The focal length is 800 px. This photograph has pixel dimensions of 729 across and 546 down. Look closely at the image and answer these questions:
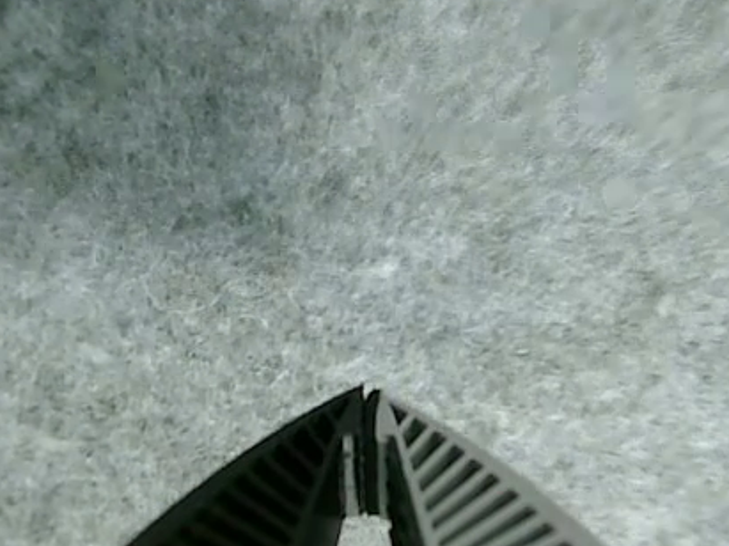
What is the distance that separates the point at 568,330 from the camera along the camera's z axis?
0.16 meters

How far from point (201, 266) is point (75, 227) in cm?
2.4

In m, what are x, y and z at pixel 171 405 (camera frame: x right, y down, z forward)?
(-0.037, 0.026, 0.157)

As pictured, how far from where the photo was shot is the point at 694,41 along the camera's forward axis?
150 millimetres

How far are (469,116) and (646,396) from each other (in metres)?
0.07

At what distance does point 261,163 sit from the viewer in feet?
0.50

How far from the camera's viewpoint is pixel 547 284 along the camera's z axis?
0.512ft

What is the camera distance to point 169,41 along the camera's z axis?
0.15 metres

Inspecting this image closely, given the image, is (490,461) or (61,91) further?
(61,91)

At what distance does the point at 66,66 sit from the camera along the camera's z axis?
0.15 meters

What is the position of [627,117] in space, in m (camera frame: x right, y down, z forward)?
(0.050, -0.029, 0.152)

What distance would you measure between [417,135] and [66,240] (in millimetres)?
68

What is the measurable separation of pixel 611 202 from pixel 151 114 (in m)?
0.09

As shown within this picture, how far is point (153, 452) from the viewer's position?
0.518 feet

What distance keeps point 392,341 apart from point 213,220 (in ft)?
0.14

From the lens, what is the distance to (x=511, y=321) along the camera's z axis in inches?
6.18

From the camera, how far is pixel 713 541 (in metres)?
0.17

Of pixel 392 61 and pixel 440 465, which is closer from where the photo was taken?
pixel 440 465

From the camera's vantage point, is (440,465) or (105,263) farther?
(105,263)

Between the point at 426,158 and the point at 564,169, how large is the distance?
0.03m

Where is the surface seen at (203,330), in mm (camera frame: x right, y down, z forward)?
(-31, 11, 155)
